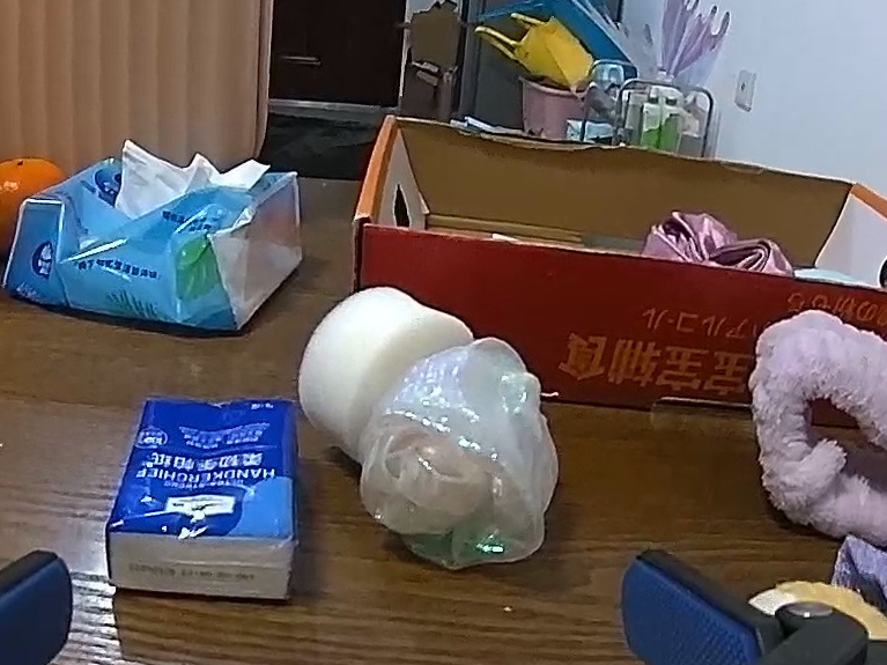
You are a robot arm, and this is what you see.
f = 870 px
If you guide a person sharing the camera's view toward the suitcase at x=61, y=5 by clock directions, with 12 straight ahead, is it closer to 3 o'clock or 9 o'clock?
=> 9 o'clock
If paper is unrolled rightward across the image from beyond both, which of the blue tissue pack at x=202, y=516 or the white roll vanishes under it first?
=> The blue tissue pack
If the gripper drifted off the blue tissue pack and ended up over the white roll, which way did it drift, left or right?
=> Right
